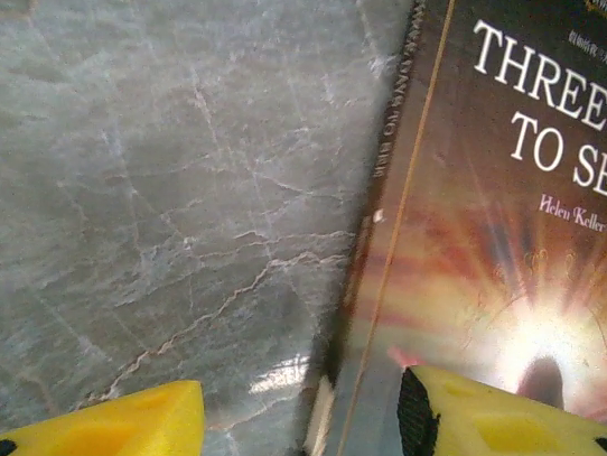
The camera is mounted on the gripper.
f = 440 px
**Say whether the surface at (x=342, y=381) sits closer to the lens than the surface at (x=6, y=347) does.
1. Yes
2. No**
2. No

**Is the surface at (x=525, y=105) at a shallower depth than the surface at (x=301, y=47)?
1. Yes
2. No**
2. No

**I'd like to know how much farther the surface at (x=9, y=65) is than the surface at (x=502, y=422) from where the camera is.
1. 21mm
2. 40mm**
1. 21mm

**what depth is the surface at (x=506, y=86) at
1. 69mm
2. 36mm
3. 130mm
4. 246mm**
3. 130mm

